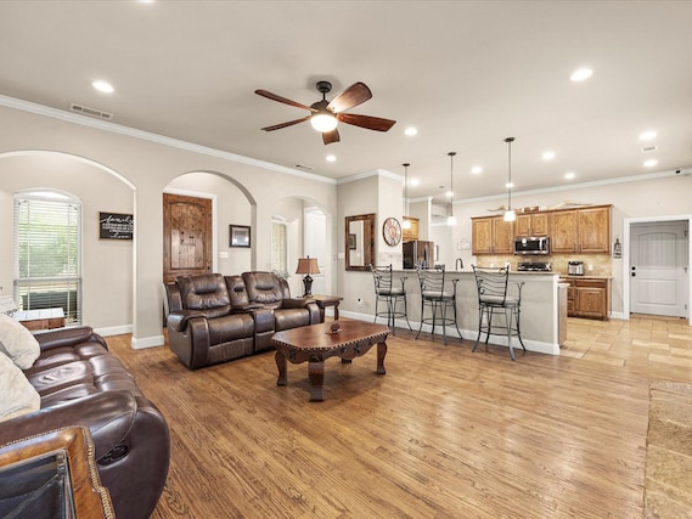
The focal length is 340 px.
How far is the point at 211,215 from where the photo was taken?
669 centimetres

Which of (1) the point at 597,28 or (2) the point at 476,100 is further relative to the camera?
(2) the point at 476,100

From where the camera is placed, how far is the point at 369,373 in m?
3.62

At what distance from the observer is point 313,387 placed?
298 centimetres

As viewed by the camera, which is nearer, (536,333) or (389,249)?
(536,333)

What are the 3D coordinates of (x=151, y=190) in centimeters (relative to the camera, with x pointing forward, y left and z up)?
(472, 265, 95)

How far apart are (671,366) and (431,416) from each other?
3209 millimetres

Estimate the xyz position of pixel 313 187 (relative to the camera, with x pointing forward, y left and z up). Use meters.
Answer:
(6.82, 0.65, 1.43)

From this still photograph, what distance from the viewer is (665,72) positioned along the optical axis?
115 inches

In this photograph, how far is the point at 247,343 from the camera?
4.23 m

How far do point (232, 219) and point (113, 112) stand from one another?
10.3 feet

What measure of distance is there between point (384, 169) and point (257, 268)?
295 centimetres

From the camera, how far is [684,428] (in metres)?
2.43

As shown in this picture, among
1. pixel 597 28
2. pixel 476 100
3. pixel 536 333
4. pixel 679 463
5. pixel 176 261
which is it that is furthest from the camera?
pixel 176 261

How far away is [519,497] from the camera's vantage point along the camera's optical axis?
69.1 inches

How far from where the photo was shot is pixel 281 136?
467cm

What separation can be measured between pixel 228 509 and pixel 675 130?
6096 millimetres

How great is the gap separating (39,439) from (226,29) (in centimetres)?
277

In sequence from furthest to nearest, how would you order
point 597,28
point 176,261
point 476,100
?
point 176,261 → point 476,100 → point 597,28

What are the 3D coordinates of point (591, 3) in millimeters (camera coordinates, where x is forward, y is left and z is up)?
(2174, -1593, 1663)

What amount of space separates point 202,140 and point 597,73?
4.67 meters

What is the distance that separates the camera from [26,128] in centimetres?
378
